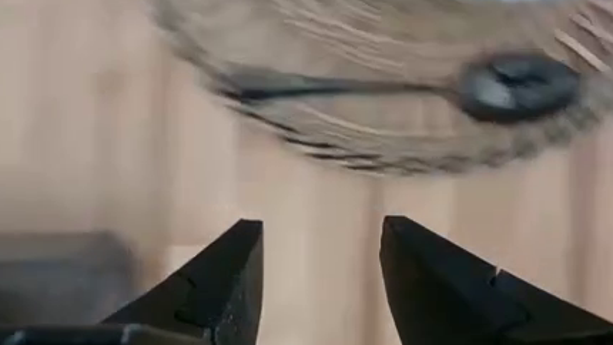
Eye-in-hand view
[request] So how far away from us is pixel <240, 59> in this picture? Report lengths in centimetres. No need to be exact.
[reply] 27 cm.
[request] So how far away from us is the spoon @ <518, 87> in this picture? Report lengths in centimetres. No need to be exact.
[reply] 28 cm.
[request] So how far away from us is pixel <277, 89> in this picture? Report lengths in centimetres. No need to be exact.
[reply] 28 cm.
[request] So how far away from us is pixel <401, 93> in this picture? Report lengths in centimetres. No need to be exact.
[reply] 28 cm.
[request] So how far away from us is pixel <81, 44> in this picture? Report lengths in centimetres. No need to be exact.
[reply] 27 cm.
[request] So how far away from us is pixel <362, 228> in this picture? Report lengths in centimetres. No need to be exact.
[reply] 29 cm.
